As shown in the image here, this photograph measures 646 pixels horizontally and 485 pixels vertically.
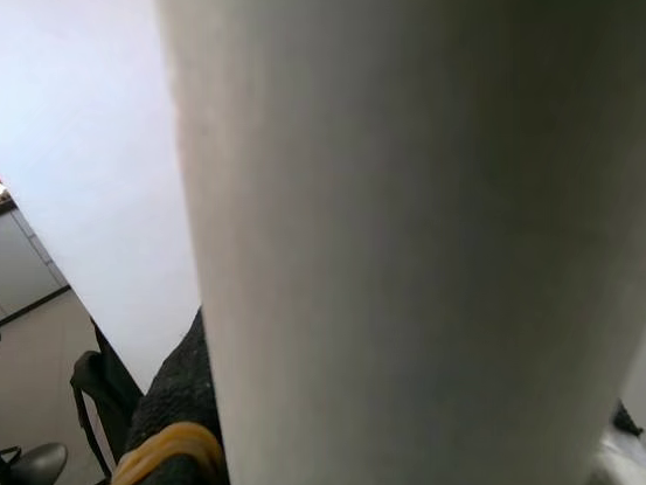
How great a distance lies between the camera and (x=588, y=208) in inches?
2.57

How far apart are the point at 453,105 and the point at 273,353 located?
0.155 feet

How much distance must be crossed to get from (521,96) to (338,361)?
1.84 inches

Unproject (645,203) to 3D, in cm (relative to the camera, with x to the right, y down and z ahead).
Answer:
(4.6, -0.5, 6.7)

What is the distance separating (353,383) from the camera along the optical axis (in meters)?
0.076

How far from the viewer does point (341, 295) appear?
0.236 ft

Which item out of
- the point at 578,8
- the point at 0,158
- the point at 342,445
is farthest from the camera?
the point at 0,158

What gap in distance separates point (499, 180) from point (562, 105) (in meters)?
0.012

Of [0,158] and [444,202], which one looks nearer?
[444,202]

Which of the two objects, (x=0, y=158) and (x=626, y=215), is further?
(x=0, y=158)

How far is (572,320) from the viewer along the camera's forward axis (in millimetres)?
73

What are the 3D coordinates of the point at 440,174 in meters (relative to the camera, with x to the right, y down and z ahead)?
(0.016, -0.009, 0.065)

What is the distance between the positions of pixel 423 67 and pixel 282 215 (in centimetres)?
2.9

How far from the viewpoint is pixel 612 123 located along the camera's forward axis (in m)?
0.062

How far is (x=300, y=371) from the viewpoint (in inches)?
3.05

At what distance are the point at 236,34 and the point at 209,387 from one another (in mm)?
60

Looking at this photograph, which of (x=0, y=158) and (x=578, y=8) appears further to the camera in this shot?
(x=0, y=158)

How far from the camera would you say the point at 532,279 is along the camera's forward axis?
0.228 ft

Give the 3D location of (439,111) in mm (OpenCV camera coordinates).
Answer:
(16, -18, 63)

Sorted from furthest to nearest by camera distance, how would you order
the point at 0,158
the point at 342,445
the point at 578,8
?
the point at 0,158, the point at 342,445, the point at 578,8

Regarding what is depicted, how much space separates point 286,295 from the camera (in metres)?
0.074

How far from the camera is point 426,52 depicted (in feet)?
0.197

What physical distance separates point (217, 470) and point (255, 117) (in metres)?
0.057
